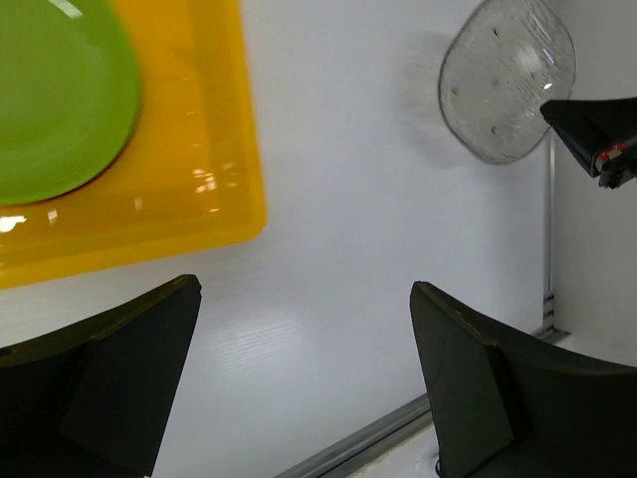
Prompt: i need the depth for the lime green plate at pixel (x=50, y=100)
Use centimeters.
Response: 24.4 centimetres

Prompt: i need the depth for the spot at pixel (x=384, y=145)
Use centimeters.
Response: 42.6 centimetres

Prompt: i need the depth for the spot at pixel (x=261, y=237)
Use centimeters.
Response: 35.0 centimetres

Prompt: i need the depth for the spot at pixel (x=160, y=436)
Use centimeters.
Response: 11.8 centimetres

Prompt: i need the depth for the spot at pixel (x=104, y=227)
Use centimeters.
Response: 27.7 centimetres

